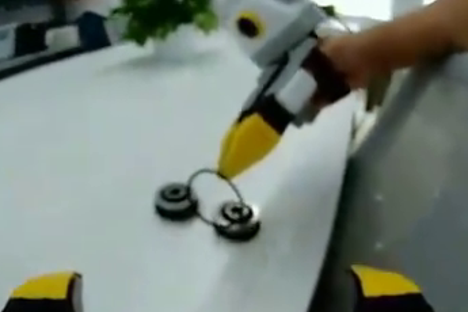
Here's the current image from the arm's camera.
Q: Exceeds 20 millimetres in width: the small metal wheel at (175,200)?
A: Yes.
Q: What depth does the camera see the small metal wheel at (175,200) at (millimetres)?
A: 268
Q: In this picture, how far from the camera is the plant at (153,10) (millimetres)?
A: 830
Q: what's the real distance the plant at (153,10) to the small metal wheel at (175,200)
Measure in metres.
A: 0.743
